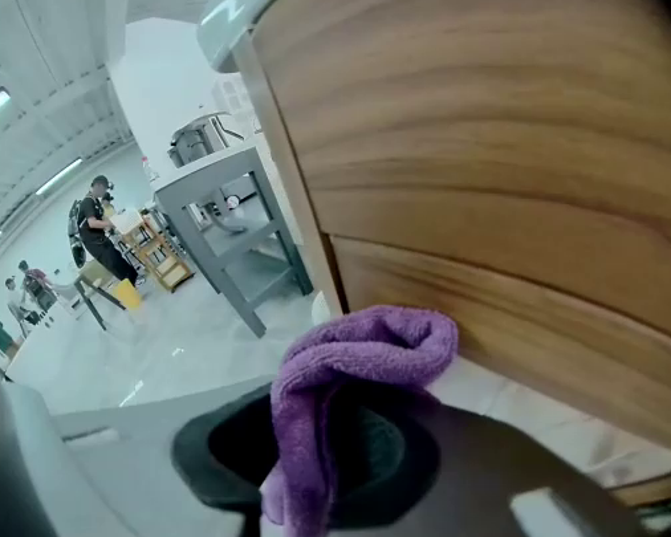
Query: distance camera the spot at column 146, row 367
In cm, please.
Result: Approximately 86.5 cm.
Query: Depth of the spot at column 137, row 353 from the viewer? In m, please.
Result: 0.979 m from the camera.
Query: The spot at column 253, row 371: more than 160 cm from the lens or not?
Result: No.
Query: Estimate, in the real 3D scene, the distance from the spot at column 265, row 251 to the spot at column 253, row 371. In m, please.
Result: It's about 0.710 m.
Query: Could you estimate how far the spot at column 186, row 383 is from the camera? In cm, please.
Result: 76.0 cm or so.
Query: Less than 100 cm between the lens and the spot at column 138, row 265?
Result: No.
